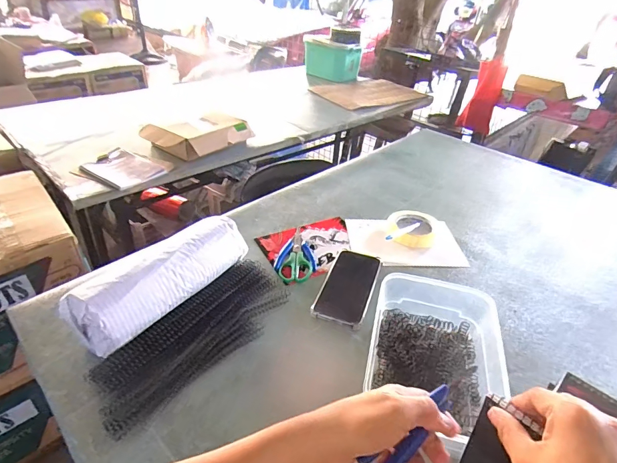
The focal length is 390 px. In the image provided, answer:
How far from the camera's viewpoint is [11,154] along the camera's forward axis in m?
1.580

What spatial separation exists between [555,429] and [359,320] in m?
0.349

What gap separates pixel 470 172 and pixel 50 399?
1.044m

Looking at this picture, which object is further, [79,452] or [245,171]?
[245,171]

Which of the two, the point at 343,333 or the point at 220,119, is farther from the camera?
the point at 220,119

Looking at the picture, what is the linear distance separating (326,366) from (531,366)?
288 mm

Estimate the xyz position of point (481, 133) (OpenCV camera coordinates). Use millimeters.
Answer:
(952, -538, 2135)

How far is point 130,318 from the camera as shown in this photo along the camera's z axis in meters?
0.496

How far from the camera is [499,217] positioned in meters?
0.886

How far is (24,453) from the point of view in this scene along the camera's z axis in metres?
1.113

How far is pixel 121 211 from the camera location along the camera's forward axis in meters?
1.357

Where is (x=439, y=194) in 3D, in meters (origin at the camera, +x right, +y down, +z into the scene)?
(0.327, -0.093, 0.969)

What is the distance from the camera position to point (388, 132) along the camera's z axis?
84.50 inches

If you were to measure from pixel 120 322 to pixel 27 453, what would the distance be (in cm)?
100.5

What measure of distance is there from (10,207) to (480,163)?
55.06 inches

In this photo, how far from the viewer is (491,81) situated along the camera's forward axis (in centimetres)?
196.7

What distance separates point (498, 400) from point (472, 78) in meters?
2.267

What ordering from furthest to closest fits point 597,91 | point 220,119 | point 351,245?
point 597,91, point 220,119, point 351,245

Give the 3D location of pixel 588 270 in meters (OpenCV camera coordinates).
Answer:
(0.520, 0.073, 0.722)

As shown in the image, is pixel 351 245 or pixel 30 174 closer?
pixel 351 245

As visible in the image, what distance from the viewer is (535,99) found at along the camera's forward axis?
1858mm

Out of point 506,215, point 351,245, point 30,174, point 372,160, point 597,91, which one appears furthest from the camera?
point 597,91

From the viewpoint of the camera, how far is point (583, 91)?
1843mm
